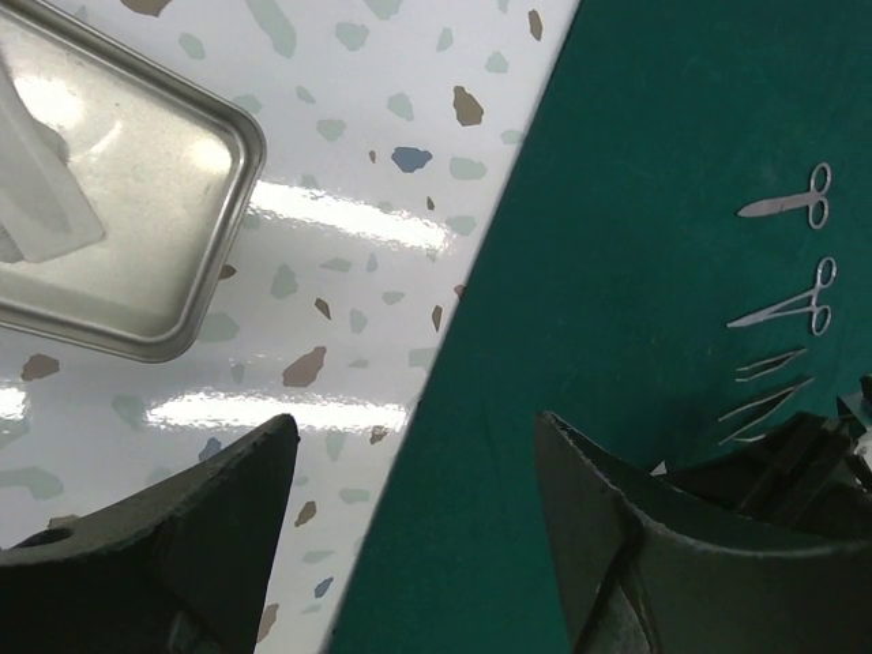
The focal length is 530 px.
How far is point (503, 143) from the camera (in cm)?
25.8
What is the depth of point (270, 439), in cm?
12.5
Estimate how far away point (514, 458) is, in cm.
29.7
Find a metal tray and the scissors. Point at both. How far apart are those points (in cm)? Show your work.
Metal tray: at (165, 157), depth: about 18.4 cm
Scissors: at (815, 196), depth: about 42.3 cm
Difference in the image plane: about 39.9 cm
Depth difference = 42.3 - 18.4 = 23.9 cm
Straight-line distance = sqrt(difference in the image plane^2 + depth difference^2) = sqrt(39.9^2 + 23.9^2) = 46.5 cm
